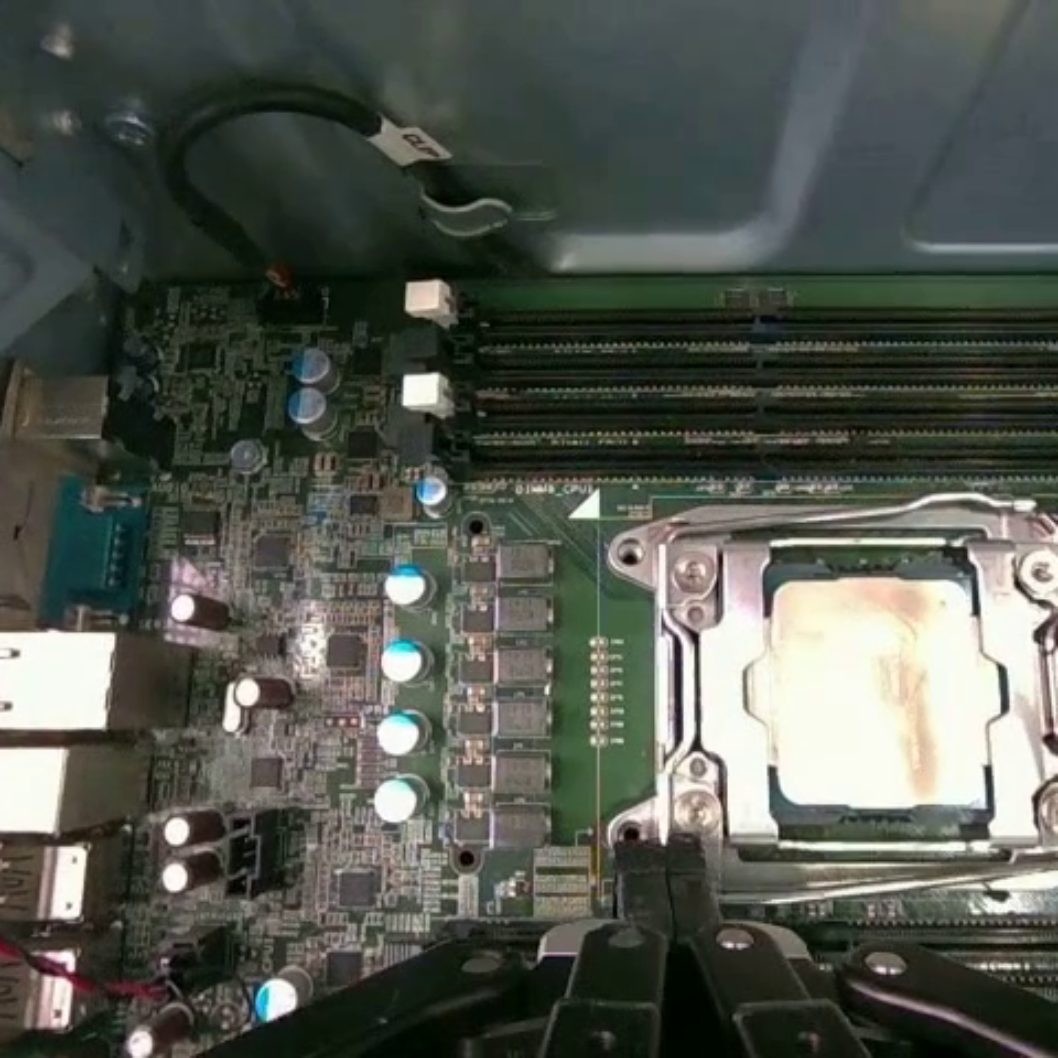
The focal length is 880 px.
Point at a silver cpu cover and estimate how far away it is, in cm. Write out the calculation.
Location: (849, 704)
Endpoints: (859, 507), (879, 890)
Size in the image = √((879 − 859)² + (890 − 507)²) = 384 px
Actual size ≈ 7.5 cm
Distance = focal length × actual size / size in the image = 880 × 7.5 / 384 = 17.2 cm
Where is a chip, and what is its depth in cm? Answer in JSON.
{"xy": [355, 882], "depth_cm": 16.9}
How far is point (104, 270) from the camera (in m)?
0.15
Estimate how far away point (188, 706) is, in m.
0.18
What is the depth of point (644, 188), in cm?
17.1
